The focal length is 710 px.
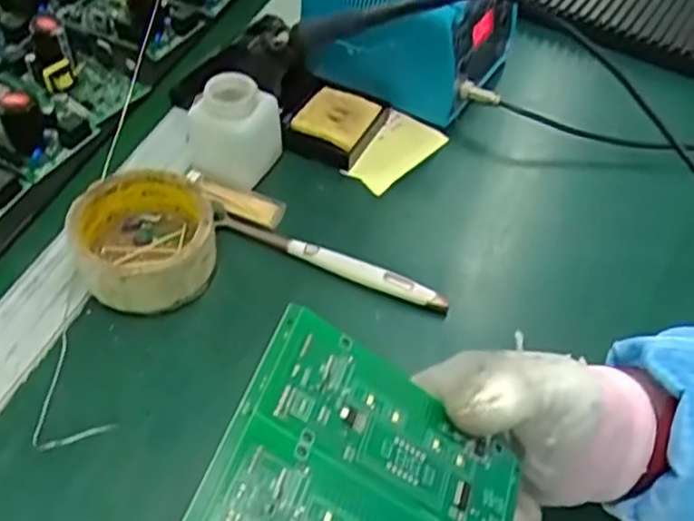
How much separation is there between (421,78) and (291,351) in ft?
1.21

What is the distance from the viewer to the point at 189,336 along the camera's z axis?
0.45 m

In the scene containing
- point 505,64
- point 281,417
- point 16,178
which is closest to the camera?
point 281,417

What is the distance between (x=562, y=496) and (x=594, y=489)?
16 mm

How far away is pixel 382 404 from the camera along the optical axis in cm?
26.3

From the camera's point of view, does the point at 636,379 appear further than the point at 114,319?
No

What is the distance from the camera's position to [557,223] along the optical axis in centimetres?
53.7

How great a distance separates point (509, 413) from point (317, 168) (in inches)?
12.67

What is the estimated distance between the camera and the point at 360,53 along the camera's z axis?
603 millimetres

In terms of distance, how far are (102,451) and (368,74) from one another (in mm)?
386

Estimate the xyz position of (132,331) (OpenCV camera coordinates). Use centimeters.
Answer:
(-13.2, 4.4, 43.7)

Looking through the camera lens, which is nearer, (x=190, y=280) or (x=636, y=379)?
(x=636, y=379)

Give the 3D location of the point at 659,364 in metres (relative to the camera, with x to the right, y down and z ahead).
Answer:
(0.145, 0.048, 0.329)

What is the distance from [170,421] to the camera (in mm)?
405

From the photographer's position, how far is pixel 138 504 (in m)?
0.36

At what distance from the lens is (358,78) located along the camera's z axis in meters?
0.63

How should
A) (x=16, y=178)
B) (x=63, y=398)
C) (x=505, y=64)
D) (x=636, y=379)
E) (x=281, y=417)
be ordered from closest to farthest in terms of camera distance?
(x=281, y=417) → (x=636, y=379) → (x=63, y=398) → (x=16, y=178) → (x=505, y=64)

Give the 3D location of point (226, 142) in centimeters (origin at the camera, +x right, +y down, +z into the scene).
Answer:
(-8.3, -8.2, 48.9)

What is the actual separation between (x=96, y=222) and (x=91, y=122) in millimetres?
135

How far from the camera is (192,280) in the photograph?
0.44m

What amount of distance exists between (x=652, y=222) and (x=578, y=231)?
0.07m

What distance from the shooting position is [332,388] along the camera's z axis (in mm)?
254
